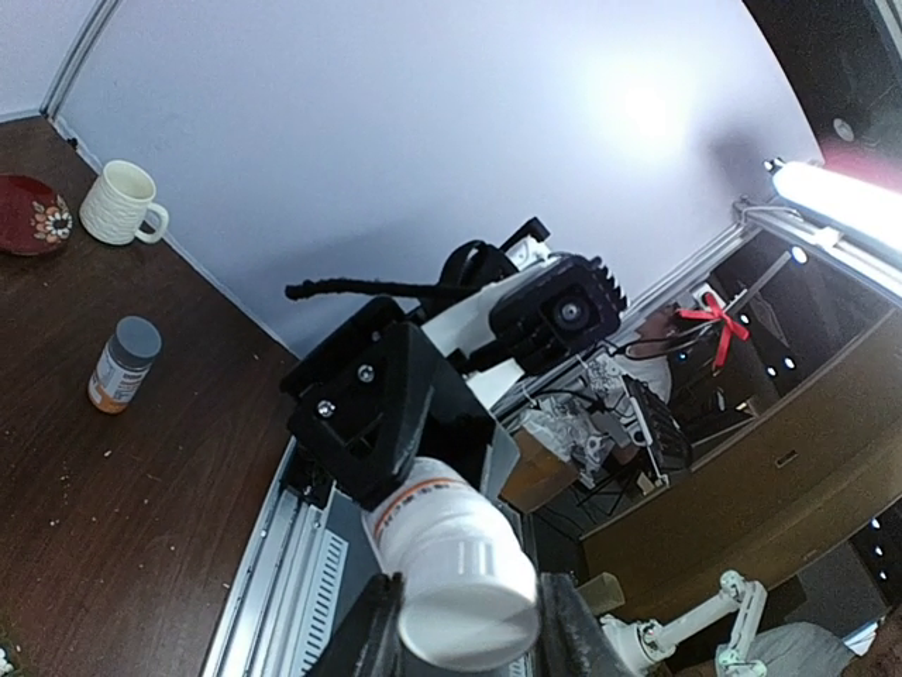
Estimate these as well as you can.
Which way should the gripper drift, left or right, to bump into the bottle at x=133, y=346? left
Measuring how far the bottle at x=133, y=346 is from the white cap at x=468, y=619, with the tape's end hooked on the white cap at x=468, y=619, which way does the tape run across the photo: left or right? left
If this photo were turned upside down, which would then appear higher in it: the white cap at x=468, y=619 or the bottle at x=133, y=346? the white cap
